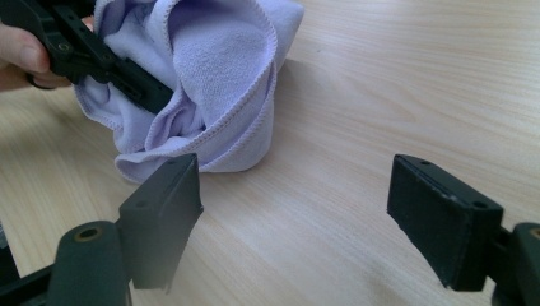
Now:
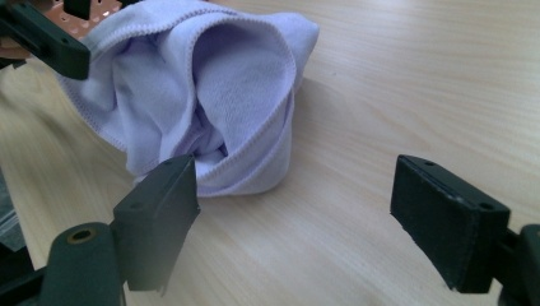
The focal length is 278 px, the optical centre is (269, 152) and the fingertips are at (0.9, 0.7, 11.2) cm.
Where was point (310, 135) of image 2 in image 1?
[294, 112]
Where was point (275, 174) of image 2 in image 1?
[256, 150]
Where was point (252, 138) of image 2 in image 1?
[231, 111]
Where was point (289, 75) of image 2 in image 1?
[271, 48]
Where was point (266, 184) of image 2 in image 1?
[247, 161]
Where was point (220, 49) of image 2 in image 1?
[199, 18]
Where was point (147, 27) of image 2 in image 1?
out of view
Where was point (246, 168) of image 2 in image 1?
[224, 144]
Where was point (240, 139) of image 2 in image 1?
[218, 112]
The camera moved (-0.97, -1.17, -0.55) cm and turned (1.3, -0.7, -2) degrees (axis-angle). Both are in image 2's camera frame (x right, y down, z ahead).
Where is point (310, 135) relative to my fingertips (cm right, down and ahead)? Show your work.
In image 1: (294, 112)
Lens distortion: small
Corrected for the turn = (294, 112) rotated by (-1.3, 0.7, 2) degrees = (299, 119)
Disparity in y = 119 - 135 = -16 px
Pixels from centre = 119 - 152 = -33 px
Depth = (focal length * move down - pixels from centre * move ahead) / disparity = (278 * (-1.17) - (-33) * (-0.55)) / (-16) = (-325.26 - 18.15) / (-16) = -343.41 / (-16) = 21.5 cm
Right of the camera = (x - centre x) * depth / focal length = (310 - 269) * 21.5 / 278 = 3.2 cm
Down from the camera = (y - centre y) * depth / focal length = (135 - 152) * 21.5 / 278 = -1.3 cm
From the fingertips = (right, down, depth) - fingertips = (3.2, -1.3, 21.5) - (0.9, 0.7, 11.2) = (2.3, -2.0, 10.3) cm
Between the fingers? no
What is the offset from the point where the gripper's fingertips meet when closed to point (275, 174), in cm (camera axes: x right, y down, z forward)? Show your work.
In image 1: (256, 150)
Lens distortion: small
Corrected for the turn = (256, 150) rotated by (-1.3, 0.7, 2) degrees = (259, 156)
Disparity in y = 156 - 174 = -18 px
Pixels from centre = 156 - 152 = 4 px
Depth = (focal length * move down - pixels from centre * move ahead) / disparity = (278 * (-1.17) - 4 * (-0.55)) / (-18) = (-325.26 - (-2.2)) / (-18) = -323.06 / (-18) = 17.9 cm
Right of the camera = (x - centre x) * depth / focal length = (275 - 269) * 17.9 / 278 = 0.4 cm
Down from the camera = (y - centre y) * depth / focal length = (174 - 152) * 17.9 / 278 = 1.4 cm
From the fingertips = (right, down, depth) - fingertips = (0.4, 1.4, 17.9) - (0.9, 0.7, 11.2) = (-0.5, 0.7, 6.7) cm
Between the fingers? no
